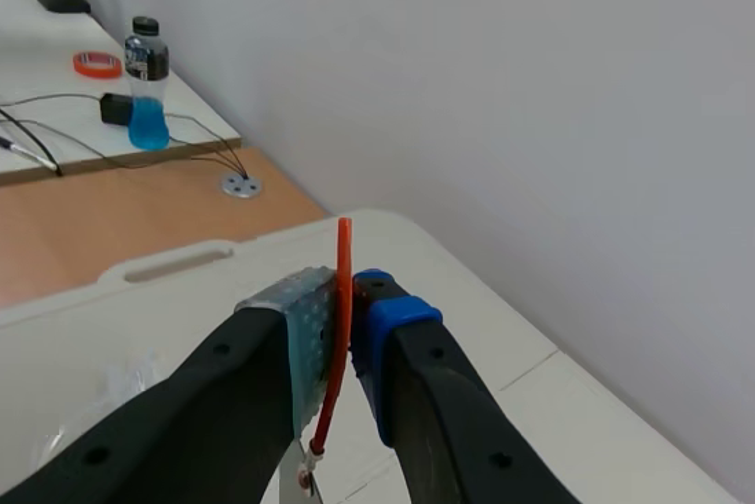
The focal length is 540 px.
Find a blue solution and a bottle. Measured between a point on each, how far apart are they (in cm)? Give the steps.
Blue solution: pixel (149, 132), depth ≈ 96.9 cm
Bottle: pixel (146, 50), depth ≈ 86.7 cm
Offset across the image ≈ 11.5 cm
Depth offset = 96.9 - 86.7 = 10.2 cm
Straight-line distance = √(offset across the image² + depth offset²) = √(11.5² + 10.2²) = 15.4 cm
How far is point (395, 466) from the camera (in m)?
0.409
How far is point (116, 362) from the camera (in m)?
0.409
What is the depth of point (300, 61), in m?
0.910
